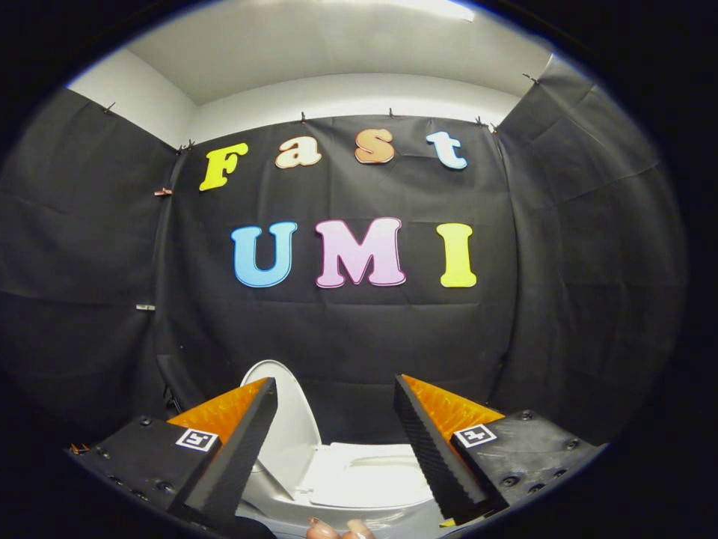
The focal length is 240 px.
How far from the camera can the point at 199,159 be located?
3.619 ft

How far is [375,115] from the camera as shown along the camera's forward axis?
1.175 metres

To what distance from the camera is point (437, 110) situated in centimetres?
121.8

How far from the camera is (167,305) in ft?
3.029

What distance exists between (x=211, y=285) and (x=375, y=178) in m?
0.912

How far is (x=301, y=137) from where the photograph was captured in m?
1.113

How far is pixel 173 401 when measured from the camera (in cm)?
81.0

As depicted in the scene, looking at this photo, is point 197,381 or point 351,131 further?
point 351,131

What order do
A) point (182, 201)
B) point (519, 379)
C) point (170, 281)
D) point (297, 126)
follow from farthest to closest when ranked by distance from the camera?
point (297, 126)
point (182, 201)
point (170, 281)
point (519, 379)

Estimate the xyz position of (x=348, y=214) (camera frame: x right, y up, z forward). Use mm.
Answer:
(-39, 259, 982)

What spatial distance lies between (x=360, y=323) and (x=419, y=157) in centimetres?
94.1

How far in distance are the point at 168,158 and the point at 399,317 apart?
1702 mm

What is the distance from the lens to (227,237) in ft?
3.202

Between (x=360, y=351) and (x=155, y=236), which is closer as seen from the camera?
(x=360, y=351)

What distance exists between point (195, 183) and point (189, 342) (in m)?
0.966

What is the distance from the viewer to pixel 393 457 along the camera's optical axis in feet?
1.628

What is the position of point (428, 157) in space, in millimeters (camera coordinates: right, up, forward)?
(359, 646, 1089)

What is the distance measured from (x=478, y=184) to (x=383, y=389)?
1.146 metres

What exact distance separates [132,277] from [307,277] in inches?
35.39

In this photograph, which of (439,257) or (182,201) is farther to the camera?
(182,201)

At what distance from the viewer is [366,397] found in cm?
83.9

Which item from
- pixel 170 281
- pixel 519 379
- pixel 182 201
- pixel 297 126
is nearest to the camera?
pixel 519 379

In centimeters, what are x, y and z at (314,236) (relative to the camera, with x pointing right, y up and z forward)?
(-17.5, 15.0, 95.6)
